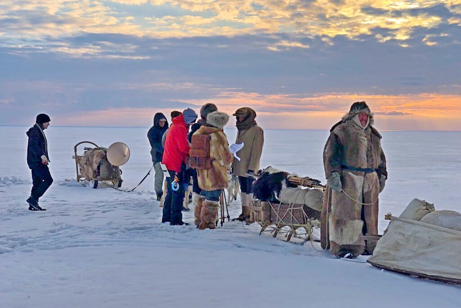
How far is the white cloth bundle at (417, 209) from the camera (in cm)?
534.4
